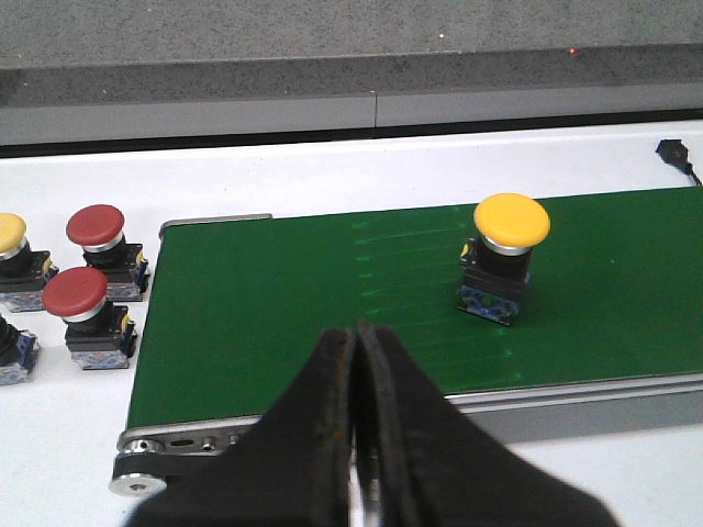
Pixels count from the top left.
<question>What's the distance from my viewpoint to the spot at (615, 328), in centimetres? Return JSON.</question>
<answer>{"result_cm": 32.1}</answer>
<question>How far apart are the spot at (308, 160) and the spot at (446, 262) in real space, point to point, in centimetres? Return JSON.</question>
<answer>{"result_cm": 23.1}</answer>
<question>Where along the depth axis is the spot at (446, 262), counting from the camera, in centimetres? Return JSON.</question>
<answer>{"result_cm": 35.8}</answer>
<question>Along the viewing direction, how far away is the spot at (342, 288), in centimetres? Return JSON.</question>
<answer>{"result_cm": 34.5}</answer>
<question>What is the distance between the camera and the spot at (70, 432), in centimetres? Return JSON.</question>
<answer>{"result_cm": 34.7}</answer>
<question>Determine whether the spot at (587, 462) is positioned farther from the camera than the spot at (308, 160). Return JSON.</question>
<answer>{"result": false}</answer>
